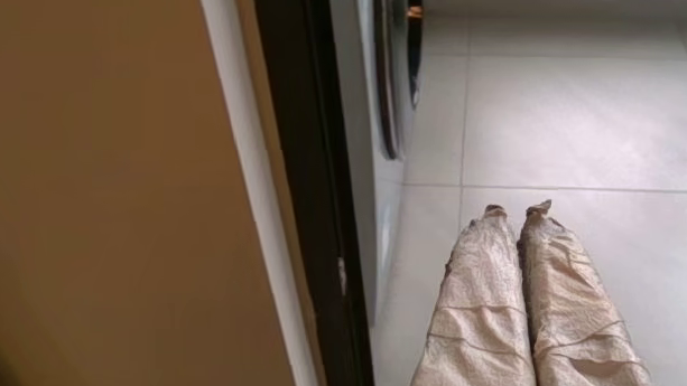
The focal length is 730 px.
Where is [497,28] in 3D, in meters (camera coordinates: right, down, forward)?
(0.494, -0.523, 2.359)

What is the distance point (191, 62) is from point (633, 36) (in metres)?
1.981

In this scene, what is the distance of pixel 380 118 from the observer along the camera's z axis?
117.3cm

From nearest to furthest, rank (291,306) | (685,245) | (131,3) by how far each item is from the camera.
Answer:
1. (131,3)
2. (291,306)
3. (685,245)

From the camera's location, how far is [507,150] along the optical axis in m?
1.876

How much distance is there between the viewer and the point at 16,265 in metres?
0.778

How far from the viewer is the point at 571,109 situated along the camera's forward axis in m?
1.990

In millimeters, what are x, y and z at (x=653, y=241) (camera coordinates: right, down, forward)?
(683, 102, 1539)

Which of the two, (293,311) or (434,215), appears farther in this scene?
(434,215)

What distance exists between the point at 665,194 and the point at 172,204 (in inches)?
52.85

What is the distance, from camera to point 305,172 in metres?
0.720

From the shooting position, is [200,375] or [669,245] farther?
[669,245]

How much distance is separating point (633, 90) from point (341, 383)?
4.793 ft

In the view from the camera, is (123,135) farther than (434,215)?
No

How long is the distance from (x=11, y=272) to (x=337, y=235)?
327 mm

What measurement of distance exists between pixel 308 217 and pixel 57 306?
0.922ft

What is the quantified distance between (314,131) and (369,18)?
0.414 metres

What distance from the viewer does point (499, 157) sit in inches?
72.97

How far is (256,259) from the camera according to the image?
2.233 feet

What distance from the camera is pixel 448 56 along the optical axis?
2263 millimetres

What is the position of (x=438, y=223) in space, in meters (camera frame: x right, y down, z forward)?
(0.222, 0.069, 1.684)

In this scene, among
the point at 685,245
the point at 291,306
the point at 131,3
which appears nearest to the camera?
the point at 131,3

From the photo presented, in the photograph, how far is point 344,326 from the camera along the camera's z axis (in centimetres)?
85.1
